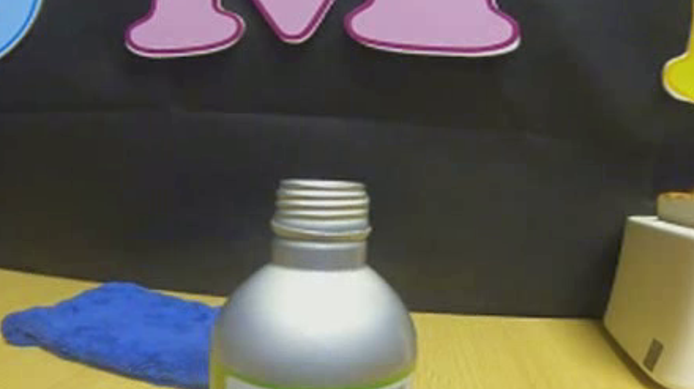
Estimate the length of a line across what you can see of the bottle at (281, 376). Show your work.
Real span ≈ 6.0 cm
Opposite edges: (210, 376), (412, 376)
Span in the image = 412 − 210 = 202 px
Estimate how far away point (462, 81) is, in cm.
43.4
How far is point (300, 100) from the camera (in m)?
0.466
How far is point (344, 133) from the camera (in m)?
0.472
